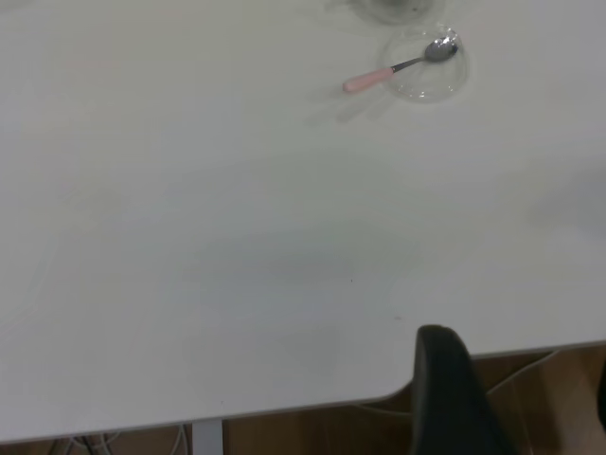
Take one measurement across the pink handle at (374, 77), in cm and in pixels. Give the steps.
Actual size ≈ 5.4 cm
Edges: (343, 88), (393, 71)
Size in the image = √((393 − 343)² + (88 − 71)²) = 53 px
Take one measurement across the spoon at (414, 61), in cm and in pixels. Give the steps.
Actual size ≈ 12.0 cm
Edges: (350, 91), (455, 43)
Size in the image = √((455 − 350)² + (91 − 43)²) = 115 px
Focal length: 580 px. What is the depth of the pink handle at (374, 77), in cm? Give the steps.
Depth = focal length × actual size ÷ size in the image = 580 × 5.4 ÷ 53 = 59.1 cm
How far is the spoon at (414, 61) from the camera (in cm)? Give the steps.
Depth = focal length × actual size ÷ size in the image = 580 × 12.0 ÷ 115 = 60.5 cm
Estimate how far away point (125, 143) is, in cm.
55.2
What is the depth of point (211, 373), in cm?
46.1
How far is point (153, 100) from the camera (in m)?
0.573
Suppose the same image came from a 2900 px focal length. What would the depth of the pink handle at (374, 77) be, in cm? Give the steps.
Depth = focal length × actual size ÷ size in the image = 2900 × 5.4 ÷ 53 = 295.5 cm
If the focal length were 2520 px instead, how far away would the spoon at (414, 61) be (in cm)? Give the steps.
Depth = focal length × actual size ÷ size in the image = 2520 × 12.0 ÷ 115 = 263.0 cm
